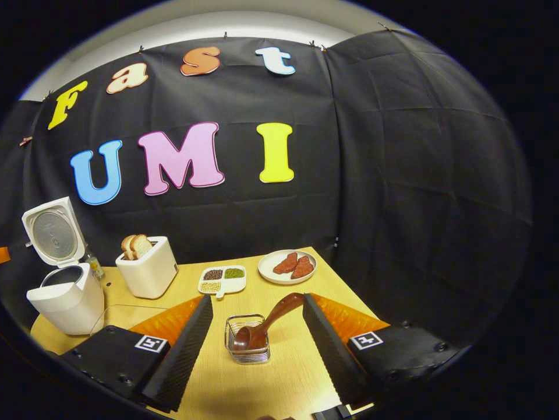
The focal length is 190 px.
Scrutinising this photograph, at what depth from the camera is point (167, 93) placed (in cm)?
57.1

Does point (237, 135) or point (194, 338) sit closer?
point (194, 338)

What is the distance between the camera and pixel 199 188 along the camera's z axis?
0.732 meters

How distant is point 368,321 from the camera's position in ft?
0.282

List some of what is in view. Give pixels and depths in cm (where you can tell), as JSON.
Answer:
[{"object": "wire chopstick holder", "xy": [247, 348]}, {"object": "desk", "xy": [284, 385]}, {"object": "rice cooker", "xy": [66, 295]}, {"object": "wooden spoon", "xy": [266, 323], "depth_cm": 23.4}, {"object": "toaster", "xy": [149, 272], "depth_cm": 41.8}]

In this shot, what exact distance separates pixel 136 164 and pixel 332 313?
87.3 cm

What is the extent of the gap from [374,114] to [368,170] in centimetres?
31.0

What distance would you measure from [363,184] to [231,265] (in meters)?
0.720

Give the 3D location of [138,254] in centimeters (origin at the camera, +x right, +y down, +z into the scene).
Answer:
(-41.3, 15.0, 42.3)

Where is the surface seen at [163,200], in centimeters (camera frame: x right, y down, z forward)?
(-49.1, -4.8, 68.7)

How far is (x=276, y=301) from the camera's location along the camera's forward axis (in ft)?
1.479

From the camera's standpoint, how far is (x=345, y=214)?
3.192 feet

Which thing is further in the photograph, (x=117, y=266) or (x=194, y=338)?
(x=117, y=266)

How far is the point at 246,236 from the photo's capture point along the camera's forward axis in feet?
2.776

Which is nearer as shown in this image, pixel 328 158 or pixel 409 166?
pixel 409 166

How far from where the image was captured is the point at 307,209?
92.6cm

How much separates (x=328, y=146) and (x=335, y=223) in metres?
0.470

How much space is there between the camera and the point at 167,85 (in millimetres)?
556
